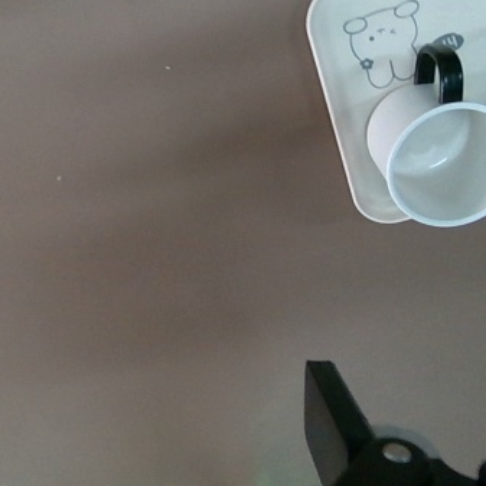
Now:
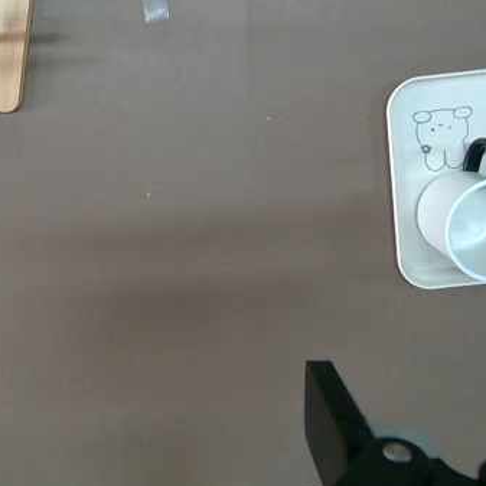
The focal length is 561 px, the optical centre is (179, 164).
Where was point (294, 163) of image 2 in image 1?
[211, 113]
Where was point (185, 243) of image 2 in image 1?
[111, 221]
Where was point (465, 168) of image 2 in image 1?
[416, 80]
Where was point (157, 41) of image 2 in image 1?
[12, 4]
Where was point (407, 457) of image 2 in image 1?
on the gripper
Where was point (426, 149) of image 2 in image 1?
[366, 64]
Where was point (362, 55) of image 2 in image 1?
out of view
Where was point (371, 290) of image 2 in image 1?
[329, 233]
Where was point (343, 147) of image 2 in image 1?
[265, 83]
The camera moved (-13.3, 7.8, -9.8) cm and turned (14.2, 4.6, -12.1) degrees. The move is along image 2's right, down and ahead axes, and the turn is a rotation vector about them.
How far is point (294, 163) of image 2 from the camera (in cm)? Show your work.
In image 1: (211, 113)
Lens distortion: small
With the camera's turn undone = (211, 113) rotated by (-14.2, -4.6, 12.1) degrees = (161, 255)
Shift in x = 161 - 294 = -133 px
Pixels from centre = 161 - 179 = -18 px
Depth = (focal length * move right - pixels from centre * move ahead) / shift = (561 * (-13.3) - (-18) * (-9.8)) / (-133) = (-7461.3 - 176.4) / (-133) = -7637.7 / (-133) = 57.4 cm
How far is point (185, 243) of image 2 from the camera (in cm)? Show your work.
In image 1: (111, 221)
Lens distortion: small
With the camera's turn undone = (111, 221) rotated by (-14.2, -4.6, 12.1) degrees = (33, 347)
Shift in x = 33 - 185 = -152 px
Pixels from centre = 33 - 179 = -146 px
Depth = (focal length * move right - pixels from centre * move ahead) / shift = (561 * (-13.3) - (-146) * (-9.8)) / (-152) = (-7461.3 - 1430.8) / (-152) = -8892.1 / (-152) = 58.5 cm
